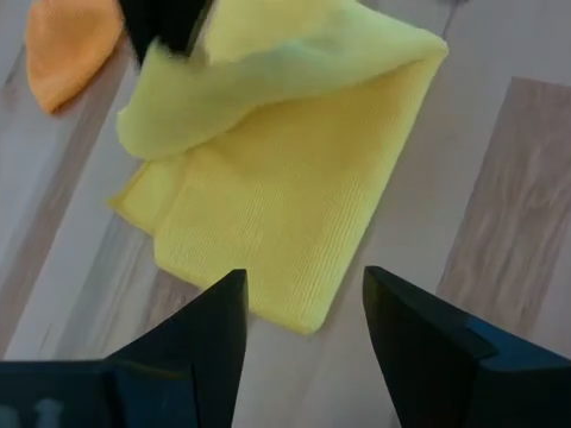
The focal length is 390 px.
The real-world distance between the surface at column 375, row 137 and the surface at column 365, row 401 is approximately 0.15 m.
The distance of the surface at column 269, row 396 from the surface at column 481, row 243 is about 0.14 m.
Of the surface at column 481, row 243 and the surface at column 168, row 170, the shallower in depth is the surface at column 481, row 243.
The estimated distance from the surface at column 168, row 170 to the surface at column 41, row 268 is 0.13 m.
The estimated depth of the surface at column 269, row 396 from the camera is 0.22 m.
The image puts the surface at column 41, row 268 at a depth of 0.28 m.
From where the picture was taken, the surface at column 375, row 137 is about 0.23 m away.
